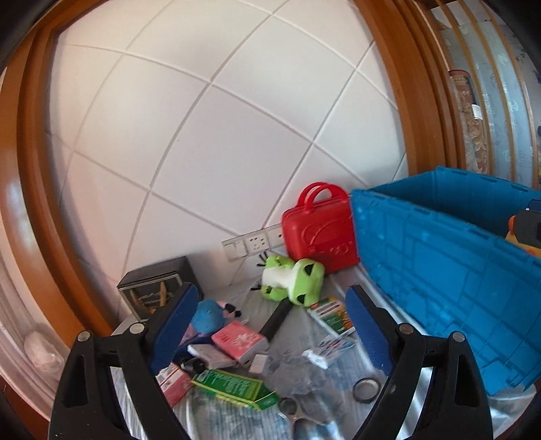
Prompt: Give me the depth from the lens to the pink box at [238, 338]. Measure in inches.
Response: 17.8

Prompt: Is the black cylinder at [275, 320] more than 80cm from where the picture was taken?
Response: no

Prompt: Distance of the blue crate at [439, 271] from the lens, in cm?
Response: 24.2

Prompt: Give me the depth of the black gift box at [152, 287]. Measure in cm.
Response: 59.1

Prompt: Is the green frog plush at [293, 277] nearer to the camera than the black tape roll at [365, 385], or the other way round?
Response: black tape roll

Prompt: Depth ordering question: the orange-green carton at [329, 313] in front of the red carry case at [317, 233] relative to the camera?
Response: yes

